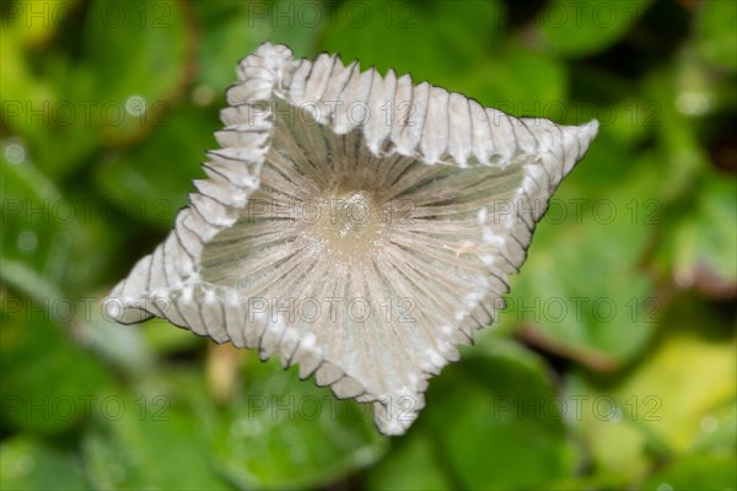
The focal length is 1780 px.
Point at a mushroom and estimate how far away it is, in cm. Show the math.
Location: (353, 227)
Edge pixels: (106, 301), (596, 131)
Size in the image = √((596 − 106)² + (301 − 131)²) = 519 px
Actual size ≈ 2.7 cm
Depth = focal length × actual size / size in the image = 1780 × 2.7 / 519 = 9.3 cm
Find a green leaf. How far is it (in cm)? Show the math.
Location: (592, 262)
Edge pixels: (570, 357), (617, 144)
Size in the image = √((617 − 570)² + (357 − 144)²) = 218 px
Actual size ≈ 1.5 cm
Depth = focal length × actual size / size in the image = 1780 × 1.5 / 218 = 12.2 cm
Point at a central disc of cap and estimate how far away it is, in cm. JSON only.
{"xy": [350, 224], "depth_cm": 9.5}
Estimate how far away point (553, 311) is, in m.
0.12
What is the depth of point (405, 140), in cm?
9.0
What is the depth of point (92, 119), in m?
0.12
